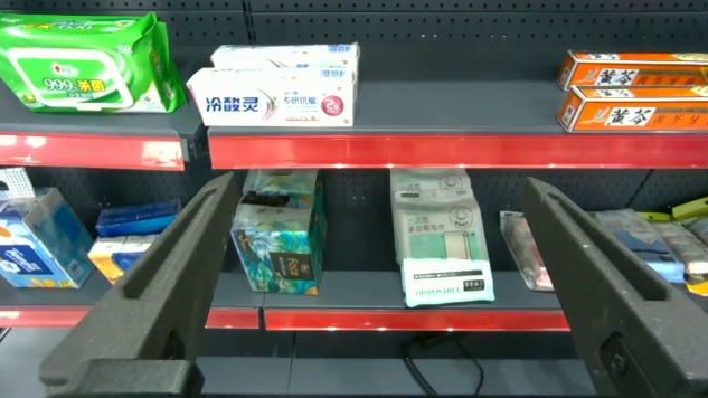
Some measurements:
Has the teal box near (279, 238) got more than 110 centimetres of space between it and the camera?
no
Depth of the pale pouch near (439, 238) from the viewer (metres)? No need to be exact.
0.72 metres
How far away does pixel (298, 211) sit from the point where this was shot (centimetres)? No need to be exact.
63 centimetres
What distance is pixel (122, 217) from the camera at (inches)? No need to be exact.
28 inches
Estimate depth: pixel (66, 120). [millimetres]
462 millimetres
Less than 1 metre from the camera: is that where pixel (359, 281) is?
yes
